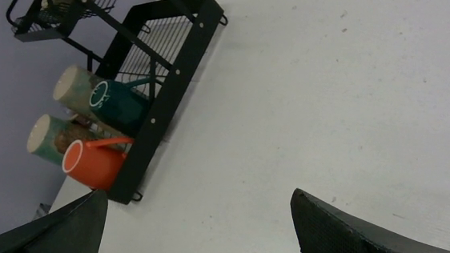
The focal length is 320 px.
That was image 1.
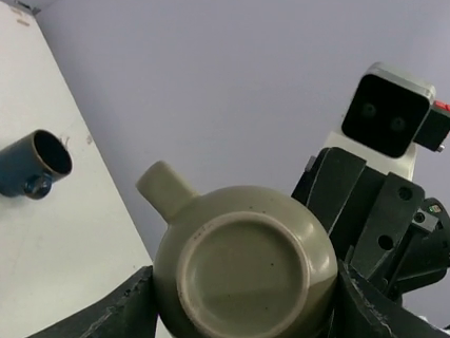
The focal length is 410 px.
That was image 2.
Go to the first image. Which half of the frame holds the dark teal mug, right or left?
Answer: left
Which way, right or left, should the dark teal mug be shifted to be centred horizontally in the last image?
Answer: right
